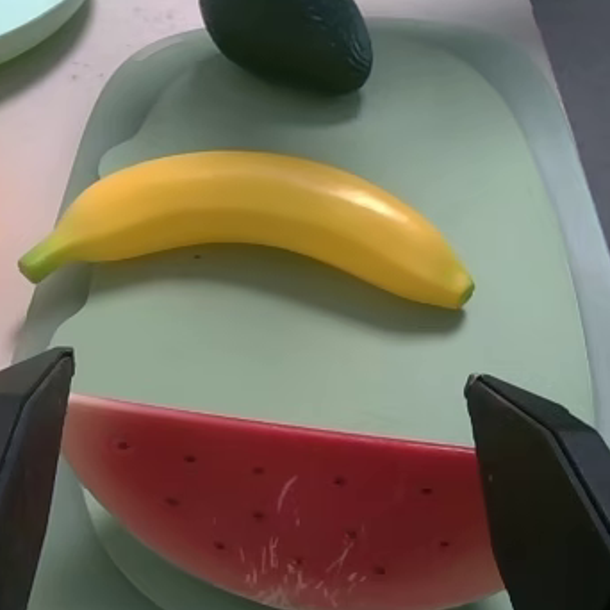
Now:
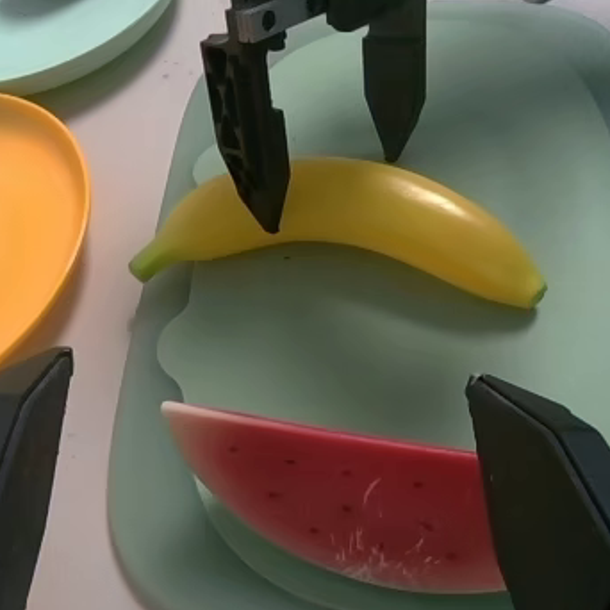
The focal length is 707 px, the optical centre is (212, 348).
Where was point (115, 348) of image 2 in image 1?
[2, 353]
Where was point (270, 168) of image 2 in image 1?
moved
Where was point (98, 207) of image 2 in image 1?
out of view
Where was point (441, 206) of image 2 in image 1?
[368, 201]
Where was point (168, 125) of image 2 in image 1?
[74, 123]
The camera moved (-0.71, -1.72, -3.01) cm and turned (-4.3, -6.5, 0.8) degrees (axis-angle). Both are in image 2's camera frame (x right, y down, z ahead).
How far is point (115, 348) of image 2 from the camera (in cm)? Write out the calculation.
Match in image 1: (2, 353)
Lens distortion: small
With the camera's turn undone = (2, 353) rotated by (4.3, 6.5, -0.8) degrees = (86, 303)
Shift in y = 303 - 348 = -45 px
Pixels from centre = 303 - 348 = -45 px
Depth = (focal length × move down - pixels from centre × move ahead) / shift = (707 × (-1.72) - (-45) × (-3.01)) / (-45) = (-1216.04 - 135.45) / (-45) = -1351.49 / (-45) = 30.0 cm
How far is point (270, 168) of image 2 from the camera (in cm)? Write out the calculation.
Match in image 1: it moved, so can't triangulate
Depth by eye ≈ 25.8 cm
